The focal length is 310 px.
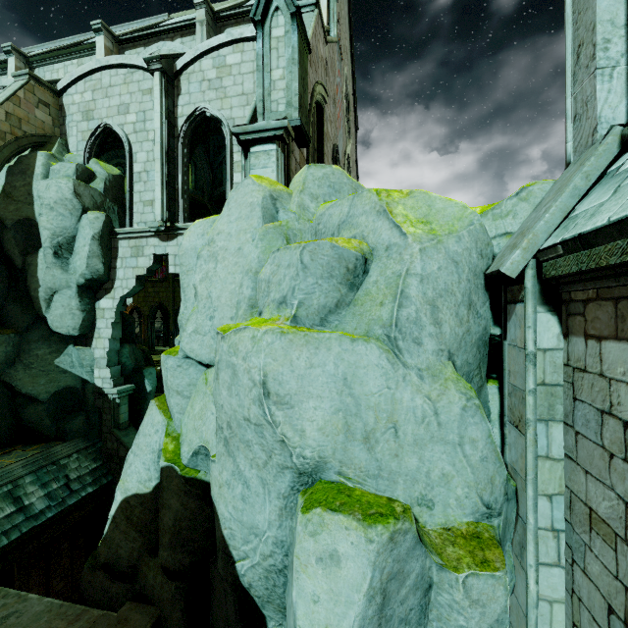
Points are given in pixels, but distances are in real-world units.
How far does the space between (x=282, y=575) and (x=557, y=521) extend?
316 centimetres

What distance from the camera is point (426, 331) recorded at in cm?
370

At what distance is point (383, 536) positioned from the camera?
2.56 m

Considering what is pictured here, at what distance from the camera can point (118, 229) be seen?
12.6 metres

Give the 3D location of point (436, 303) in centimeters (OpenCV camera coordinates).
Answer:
(146, -12, 374)

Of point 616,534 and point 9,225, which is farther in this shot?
point 9,225

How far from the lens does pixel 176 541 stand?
536cm

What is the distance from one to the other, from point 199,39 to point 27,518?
67.3 ft

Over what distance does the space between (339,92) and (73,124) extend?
39.9 feet

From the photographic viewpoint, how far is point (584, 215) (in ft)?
9.65

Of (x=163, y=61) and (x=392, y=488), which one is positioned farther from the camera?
(x=163, y=61)

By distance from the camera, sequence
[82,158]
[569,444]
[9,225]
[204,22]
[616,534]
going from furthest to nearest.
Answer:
[204,22] > [82,158] > [9,225] > [569,444] > [616,534]

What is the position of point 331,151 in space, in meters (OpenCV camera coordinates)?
(0.71, -6.76, 13.07)

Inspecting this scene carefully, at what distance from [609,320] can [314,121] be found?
10.9 meters

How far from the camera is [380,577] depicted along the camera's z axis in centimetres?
255

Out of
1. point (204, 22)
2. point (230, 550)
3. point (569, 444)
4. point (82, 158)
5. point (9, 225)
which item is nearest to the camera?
point (569, 444)

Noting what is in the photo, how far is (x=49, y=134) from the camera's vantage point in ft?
43.6

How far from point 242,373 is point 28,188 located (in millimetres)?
14568

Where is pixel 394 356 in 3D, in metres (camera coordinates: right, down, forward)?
(0.92, 0.49, 3.57)

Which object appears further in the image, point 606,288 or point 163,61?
point 163,61

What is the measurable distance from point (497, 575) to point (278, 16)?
32.2ft

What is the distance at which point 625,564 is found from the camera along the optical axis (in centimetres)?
255

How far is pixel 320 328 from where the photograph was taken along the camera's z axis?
4043mm
